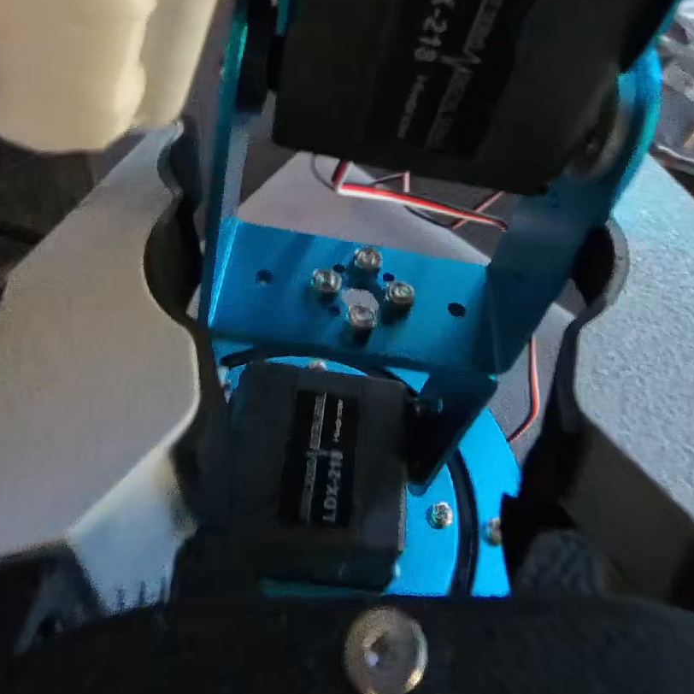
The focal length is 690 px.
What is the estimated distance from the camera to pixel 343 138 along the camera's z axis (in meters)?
0.085

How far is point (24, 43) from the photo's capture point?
6.8cm

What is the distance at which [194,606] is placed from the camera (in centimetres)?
6.1

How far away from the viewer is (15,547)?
0.229ft

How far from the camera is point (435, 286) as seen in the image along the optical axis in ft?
0.435

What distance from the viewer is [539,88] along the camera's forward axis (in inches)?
3.03

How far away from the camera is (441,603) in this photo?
0.194ft
